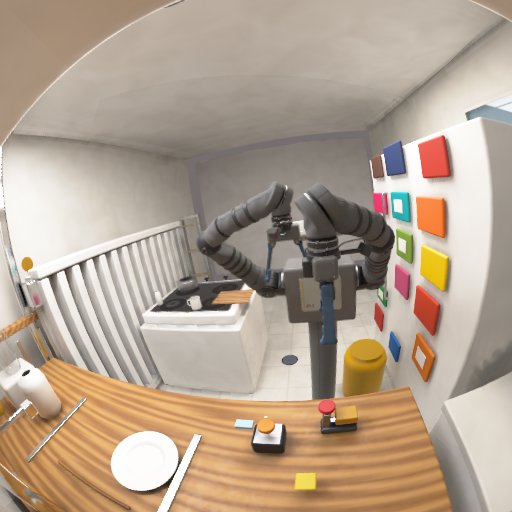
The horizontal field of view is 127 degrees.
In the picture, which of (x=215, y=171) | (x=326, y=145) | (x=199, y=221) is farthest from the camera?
(x=215, y=171)

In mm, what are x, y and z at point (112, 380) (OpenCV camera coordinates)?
(-745, 646, 916)

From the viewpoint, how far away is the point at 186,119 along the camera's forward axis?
208.3cm

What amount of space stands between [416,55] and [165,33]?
1.704 m

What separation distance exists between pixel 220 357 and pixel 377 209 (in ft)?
5.913

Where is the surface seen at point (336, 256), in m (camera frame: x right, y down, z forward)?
(0.153, 0.001, 0.420)

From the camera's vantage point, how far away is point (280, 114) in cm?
241.1

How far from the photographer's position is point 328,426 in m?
0.564

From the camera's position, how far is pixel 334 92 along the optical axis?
1815mm

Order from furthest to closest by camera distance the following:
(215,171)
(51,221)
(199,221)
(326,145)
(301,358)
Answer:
(215,171)
(326,145)
(199,221)
(301,358)
(51,221)

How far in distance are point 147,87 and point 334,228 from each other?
5.619 ft

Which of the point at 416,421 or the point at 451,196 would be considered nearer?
the point at 416,421

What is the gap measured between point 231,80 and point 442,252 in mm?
1850

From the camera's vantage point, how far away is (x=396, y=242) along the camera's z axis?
1.431 meters

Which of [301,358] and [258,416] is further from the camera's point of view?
[301,358]

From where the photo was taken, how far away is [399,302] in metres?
1.505

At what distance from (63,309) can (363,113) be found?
149.50 inches

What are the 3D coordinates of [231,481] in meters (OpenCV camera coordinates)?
(-0.071, 0.653, 0.439)

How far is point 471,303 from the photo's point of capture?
64.7 cm

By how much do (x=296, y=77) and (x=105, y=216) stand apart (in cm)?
227.9

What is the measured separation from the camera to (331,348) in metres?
1.068

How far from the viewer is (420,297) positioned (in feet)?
3.617

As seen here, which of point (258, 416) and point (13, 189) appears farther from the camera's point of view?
point (13, 189)
